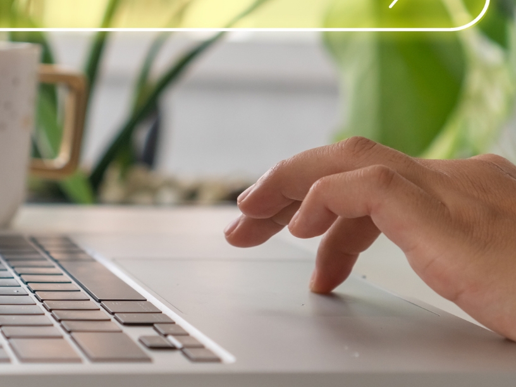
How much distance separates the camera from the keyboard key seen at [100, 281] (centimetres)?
Somewhere near 41.4 cm.

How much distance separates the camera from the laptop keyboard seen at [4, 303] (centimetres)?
Somewhere near 37.7 cm.

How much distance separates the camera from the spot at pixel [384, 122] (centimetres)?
Somewhere near 69.1 cm.

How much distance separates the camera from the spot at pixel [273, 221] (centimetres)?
Somewhere near 44.2 cm.

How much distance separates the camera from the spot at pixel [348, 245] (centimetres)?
Somewhere near 42.3 cm.

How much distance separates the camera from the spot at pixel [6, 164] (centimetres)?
Somewhere near 53.7 cm.

